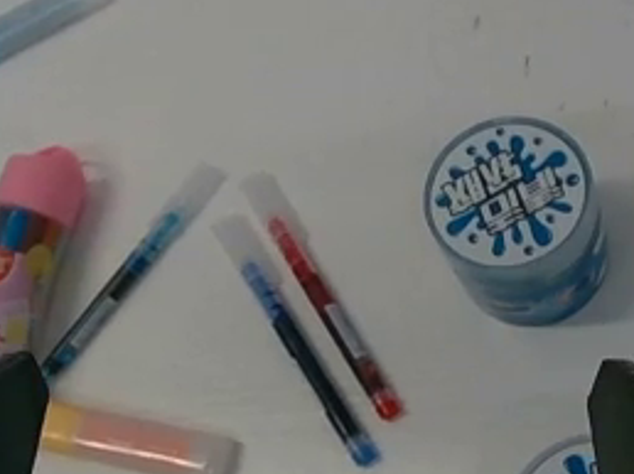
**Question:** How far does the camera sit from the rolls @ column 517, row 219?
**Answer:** About 35.5 cm

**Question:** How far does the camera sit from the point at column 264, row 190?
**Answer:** About 48.0 cm

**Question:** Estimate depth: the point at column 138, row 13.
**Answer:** About 55.5 cm

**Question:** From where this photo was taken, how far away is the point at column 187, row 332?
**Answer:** About 46.5 cm

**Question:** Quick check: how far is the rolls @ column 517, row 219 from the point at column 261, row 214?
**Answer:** About 15.6 cm

